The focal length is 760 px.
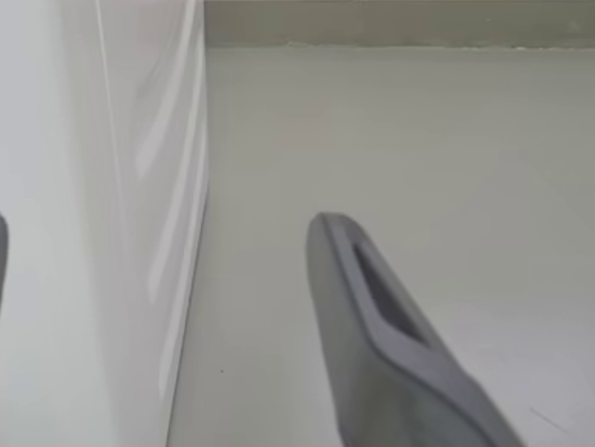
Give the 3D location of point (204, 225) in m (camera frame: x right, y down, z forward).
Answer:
(-0.099, 0.001, 0.796)

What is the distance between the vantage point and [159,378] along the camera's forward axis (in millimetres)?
531

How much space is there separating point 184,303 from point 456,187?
35.1 centimetres

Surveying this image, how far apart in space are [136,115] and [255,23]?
2.419 feet

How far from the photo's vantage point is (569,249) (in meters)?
0.804

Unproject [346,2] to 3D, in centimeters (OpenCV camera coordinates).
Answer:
(6.5, -31.2, 108.7)

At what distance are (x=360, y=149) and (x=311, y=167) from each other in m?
0.072

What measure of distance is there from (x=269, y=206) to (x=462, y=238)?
7.63 inches

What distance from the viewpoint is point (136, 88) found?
0.398 m

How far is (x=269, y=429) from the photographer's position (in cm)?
61.2

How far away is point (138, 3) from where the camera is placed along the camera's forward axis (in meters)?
0.388

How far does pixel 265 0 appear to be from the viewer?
1.082 m

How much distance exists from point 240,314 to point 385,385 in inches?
24.52

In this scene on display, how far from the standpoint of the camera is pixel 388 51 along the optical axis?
43.64 inches

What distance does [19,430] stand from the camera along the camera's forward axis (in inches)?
15.70

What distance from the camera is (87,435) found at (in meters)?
0.401

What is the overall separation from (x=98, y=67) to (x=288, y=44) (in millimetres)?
839

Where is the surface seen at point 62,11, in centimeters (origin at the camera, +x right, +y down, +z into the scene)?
(-8.3, -7.6, 25.6)
